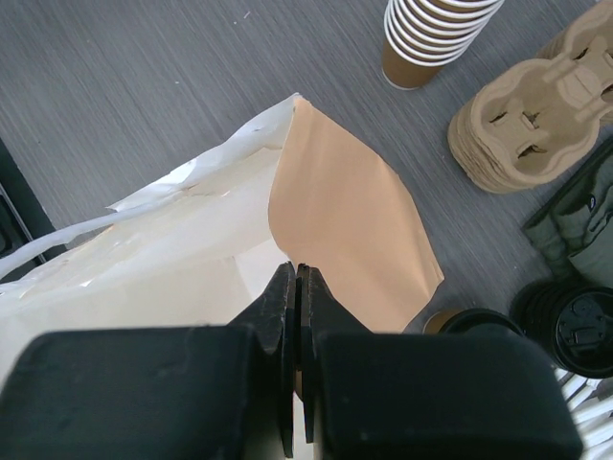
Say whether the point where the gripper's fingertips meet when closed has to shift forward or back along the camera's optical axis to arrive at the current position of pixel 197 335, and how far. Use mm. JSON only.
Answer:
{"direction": "back", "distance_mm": 115}

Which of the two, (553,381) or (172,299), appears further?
(172,299)

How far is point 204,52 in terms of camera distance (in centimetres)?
45.3

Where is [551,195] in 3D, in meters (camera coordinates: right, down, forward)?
(0.287, -0.040, 0.439)

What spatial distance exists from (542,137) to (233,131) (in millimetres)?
337

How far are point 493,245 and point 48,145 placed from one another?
1.791 feet

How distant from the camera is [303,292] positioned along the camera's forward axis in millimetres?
112

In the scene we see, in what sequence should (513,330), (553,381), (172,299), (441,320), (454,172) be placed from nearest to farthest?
(553,381) < (513,330) < (441,320) < (172,299) < (454,172)

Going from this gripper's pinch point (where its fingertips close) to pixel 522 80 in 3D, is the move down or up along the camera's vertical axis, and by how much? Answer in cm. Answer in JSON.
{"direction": "up", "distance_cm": 15.8}

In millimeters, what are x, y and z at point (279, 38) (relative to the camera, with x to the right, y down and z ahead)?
(-35, -232, 453)

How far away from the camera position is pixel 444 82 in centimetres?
44.8

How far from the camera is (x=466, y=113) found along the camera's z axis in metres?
0.351

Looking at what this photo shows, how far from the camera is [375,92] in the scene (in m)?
0.448

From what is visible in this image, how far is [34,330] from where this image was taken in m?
0.418

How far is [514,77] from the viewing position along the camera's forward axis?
343 millimetres

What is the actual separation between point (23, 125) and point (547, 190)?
2.082 feet

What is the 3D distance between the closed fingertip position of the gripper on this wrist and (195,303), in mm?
299

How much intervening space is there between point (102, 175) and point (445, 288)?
1.407ft

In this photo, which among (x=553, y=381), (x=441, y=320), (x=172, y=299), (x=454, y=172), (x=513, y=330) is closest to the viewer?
(x=553, y=381)

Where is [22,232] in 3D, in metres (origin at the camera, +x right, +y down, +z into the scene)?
(-0.344, 0.003, 0.447)

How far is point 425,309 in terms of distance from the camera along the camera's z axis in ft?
1.425

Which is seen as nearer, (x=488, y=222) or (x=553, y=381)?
(x=553, y=381)

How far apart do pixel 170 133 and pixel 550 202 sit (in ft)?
1.489

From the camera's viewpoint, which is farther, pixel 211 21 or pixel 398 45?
pixel 211 21

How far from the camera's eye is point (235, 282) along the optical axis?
0.414 metres

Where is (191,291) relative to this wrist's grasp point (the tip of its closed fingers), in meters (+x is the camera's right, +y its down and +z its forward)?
(-0.126, 0.051, 0.265)

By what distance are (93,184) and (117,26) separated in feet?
0.647
